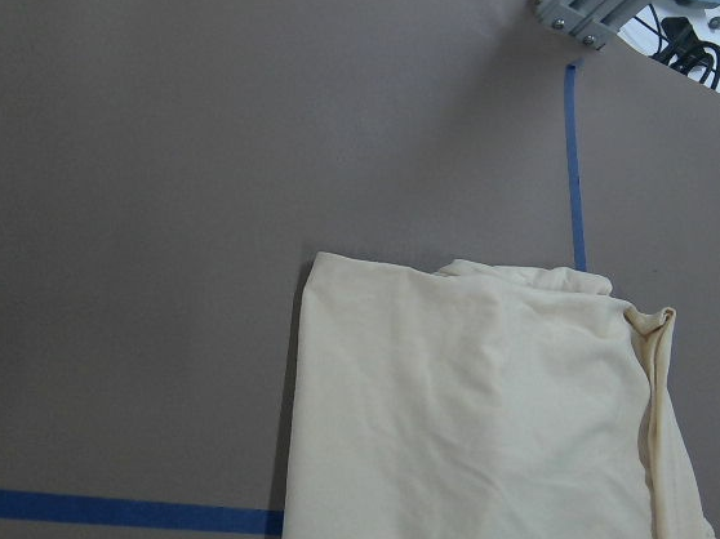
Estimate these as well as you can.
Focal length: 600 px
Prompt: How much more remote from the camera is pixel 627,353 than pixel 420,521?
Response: 9.1 cm

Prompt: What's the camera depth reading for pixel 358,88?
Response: 37.1 cm

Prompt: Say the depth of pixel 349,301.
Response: 31.8 cm

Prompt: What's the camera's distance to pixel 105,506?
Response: 24.2 cm

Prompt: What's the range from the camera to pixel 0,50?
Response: 28.5 cm

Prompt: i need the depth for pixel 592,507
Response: 33.1 cm

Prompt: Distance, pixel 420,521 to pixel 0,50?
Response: 30.0 cm

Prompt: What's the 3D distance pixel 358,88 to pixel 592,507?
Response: 28.1 cm

